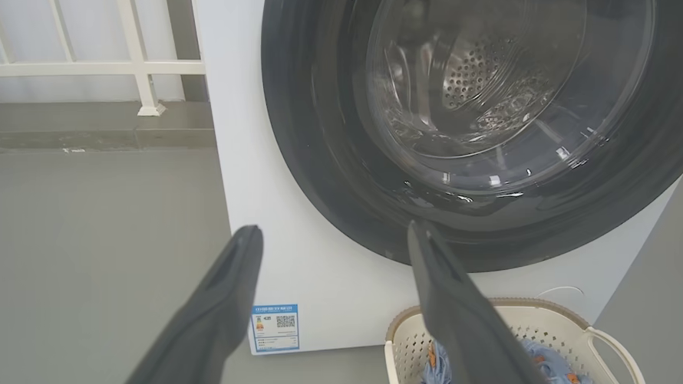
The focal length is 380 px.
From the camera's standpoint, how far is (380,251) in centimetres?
44.4

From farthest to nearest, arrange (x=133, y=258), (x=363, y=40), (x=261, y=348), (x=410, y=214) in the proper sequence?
(x=133, y=258) → (x=261, y=348) → (x=410, y=214) → (x=363, y=40)

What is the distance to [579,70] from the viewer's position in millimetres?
407

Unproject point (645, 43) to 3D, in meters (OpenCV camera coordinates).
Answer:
(0.303, -0.147, 0.354)

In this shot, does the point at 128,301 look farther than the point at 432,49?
Yes

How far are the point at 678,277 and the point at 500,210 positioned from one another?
615 mm

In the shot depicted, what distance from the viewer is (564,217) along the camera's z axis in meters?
0.44

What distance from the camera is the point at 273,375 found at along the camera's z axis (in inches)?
22.99

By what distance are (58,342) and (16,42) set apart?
2.429ft

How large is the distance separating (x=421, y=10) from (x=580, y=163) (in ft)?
0.83

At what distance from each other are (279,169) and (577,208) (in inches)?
13.54

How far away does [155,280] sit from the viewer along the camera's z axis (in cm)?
71.6

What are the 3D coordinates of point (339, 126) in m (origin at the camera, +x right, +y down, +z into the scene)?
(-0.002, -0.065, 0.375)

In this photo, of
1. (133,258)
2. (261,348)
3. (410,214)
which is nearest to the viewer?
(410,214)

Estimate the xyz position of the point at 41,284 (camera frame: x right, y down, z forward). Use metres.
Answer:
(-0.562, 0.175, 0.710)

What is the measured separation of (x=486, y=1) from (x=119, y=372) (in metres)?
0.69

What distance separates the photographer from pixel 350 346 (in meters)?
0.60

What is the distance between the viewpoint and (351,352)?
2.017 ft

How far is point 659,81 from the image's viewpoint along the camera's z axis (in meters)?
0.36

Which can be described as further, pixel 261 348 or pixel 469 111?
pixel 261 348

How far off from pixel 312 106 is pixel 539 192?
287mm

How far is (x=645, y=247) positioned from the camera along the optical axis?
0.83 meters
